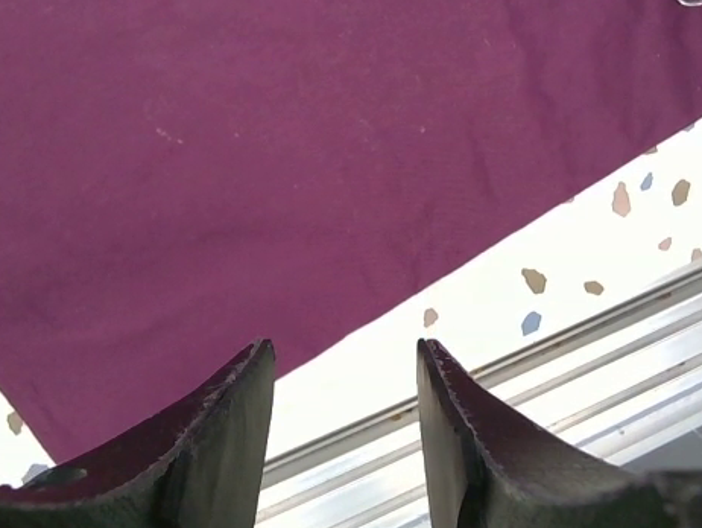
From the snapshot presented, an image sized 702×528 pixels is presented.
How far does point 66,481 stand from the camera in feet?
0.228

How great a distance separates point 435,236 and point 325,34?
0.114m

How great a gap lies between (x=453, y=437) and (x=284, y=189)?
0.215 meters

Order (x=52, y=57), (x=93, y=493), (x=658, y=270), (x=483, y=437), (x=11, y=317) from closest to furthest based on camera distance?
(x=93, y=493)
(x=483, y=437)
(x=52, y=57)
(x=11, y=317)
(x=658, y=270)

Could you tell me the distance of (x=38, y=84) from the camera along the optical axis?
0.257 m

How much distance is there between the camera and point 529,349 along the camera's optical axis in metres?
0.339

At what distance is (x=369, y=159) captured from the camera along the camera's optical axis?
0.292 m

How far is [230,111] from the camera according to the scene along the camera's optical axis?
274 millimetres

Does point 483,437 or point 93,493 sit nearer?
point 93,493

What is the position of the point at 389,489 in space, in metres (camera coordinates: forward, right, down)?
(0.341, 0.022, 0.129)

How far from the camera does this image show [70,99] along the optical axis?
0.856 feet

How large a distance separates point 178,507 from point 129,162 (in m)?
0.228

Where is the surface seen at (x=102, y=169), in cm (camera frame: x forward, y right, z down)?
(27.0, -11.2, -4.3)

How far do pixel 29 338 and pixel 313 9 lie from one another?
0.662ft

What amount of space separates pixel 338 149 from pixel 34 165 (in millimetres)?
136

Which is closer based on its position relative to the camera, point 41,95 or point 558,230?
point 41,95

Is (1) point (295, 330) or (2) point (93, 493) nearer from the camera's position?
(2) point (93, 493)

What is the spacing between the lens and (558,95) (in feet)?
0.993

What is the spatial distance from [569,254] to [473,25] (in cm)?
13.6

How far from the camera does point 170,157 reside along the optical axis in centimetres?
27.5

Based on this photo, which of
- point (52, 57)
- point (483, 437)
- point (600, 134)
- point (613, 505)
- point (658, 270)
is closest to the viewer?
point (613, 505)

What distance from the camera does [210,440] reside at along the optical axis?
8.7 cm

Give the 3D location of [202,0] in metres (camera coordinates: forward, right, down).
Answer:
(0.261, -0.065, -0.116)
